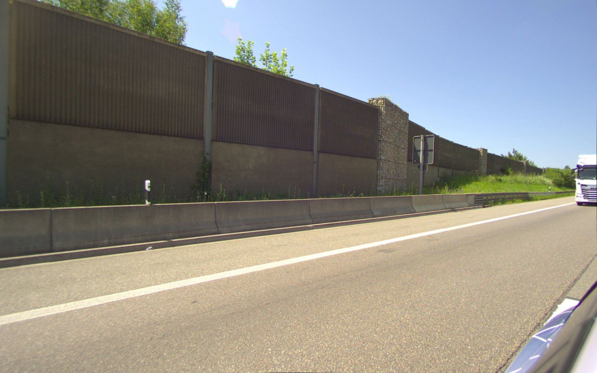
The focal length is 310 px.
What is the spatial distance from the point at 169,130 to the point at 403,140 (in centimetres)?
1514

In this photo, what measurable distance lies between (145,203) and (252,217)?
10.2ft

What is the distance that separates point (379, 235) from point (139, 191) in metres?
6.89

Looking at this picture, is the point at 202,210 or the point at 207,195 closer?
the point at 202,210

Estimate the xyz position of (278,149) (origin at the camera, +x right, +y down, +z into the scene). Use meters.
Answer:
(-0.63, -1.25, 12.10)

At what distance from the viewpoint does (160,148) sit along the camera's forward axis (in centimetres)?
930

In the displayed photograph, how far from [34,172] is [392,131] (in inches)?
637

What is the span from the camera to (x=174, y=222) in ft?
25.2

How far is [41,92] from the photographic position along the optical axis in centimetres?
750

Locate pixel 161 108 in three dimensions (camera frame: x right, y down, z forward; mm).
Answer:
(-3996, -2169, 9275)

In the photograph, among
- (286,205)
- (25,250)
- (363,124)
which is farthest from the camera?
(363,124)

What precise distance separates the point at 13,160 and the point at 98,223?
274 cm

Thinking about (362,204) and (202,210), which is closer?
(202,210)

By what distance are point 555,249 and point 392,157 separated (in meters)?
11.5

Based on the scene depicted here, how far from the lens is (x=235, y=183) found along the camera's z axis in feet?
35.9

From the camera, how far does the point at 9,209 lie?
575 cm

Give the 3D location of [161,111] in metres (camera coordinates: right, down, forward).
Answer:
(-4.02, -2.08, 9.31)

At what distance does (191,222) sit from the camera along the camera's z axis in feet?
26.0

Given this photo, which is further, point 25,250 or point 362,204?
point 362,204

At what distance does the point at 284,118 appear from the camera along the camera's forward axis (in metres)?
12.2

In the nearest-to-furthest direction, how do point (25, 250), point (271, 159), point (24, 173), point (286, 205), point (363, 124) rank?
point (25, 250) < point (24, 173) < point (286, 205) < point (271, 159) < point (363, 124)

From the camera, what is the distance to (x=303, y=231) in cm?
946

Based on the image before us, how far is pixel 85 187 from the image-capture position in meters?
8.06
